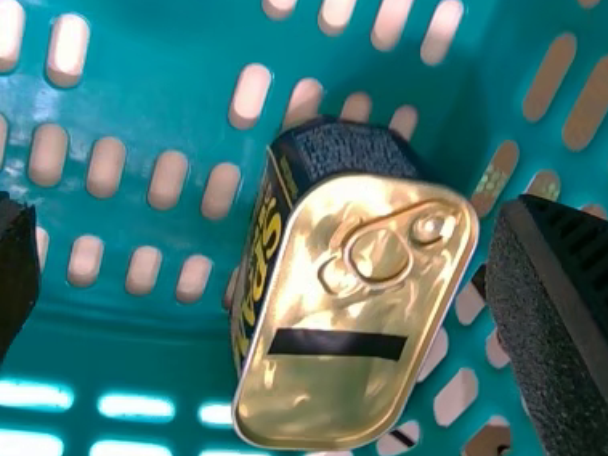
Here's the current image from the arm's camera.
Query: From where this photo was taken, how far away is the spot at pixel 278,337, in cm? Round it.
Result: around 19 cm
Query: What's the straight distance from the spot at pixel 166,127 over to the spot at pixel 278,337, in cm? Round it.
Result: around 7 cm
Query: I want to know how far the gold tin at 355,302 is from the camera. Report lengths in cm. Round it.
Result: around 19 cm
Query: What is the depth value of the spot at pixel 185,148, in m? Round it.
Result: around 0.20 m
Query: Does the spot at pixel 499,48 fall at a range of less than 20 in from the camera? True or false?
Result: true
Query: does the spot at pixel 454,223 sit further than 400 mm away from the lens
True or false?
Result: false
